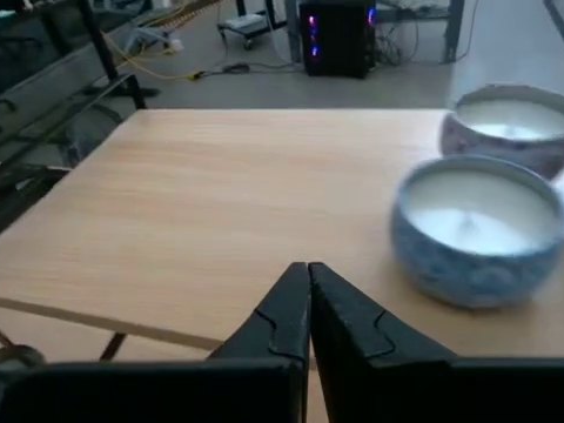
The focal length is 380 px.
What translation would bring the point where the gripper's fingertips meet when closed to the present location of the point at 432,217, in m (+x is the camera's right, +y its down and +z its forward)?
(0.051, -0.016, 0.042)

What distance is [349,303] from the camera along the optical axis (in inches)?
3.04

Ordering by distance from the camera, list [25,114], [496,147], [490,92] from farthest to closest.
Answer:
[25,114]
[490,92]
[496,147]

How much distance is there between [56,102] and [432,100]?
260.8cm

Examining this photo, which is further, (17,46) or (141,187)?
(17,46)

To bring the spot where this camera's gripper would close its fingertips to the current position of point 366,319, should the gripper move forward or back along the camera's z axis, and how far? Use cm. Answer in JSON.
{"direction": "back", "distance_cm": 3.9}

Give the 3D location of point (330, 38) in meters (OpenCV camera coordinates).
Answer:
(0.290, -1.036, 2.266)

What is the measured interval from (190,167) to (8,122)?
303.3cm

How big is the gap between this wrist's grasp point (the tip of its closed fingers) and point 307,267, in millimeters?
9

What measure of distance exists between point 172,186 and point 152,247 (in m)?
0.05

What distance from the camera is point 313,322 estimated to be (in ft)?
0.28

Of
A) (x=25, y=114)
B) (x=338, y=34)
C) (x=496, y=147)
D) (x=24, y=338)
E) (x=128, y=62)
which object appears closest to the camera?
(x=496, y=147)

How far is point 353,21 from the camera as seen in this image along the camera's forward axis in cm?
216.0

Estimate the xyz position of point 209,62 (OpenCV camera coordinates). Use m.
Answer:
(-0.557, -1.142, 2.900)

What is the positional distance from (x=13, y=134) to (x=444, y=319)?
3009 mm

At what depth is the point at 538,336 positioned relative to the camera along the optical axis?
13.8 cm

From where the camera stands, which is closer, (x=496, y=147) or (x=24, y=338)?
(x=496, y=147)

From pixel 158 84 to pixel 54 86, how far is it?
94.7 cm

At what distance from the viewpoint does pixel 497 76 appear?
209.3cm

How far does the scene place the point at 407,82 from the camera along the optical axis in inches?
86.83

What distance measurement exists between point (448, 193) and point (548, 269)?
0.150ft

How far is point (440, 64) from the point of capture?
2317 mm

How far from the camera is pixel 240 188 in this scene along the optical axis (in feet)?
0.74

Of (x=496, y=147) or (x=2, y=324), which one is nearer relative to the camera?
(x=496, y=147)

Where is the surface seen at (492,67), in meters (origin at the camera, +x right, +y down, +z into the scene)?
(1.208, -0.825, 2.180)

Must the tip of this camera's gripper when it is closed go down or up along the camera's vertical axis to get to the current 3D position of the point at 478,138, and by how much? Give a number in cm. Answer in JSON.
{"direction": "up", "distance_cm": 5.2}

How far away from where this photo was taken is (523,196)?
5.84 inches
